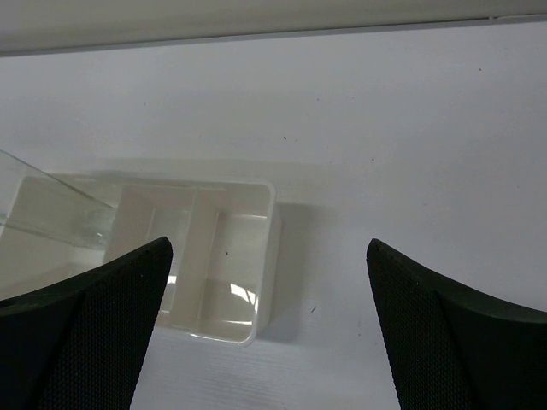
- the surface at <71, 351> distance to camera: 7.9 cm.
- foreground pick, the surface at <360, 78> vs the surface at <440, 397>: The surface at <440, 397>.
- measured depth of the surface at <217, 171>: 41.9 cm.
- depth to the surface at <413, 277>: 9.8 cm.
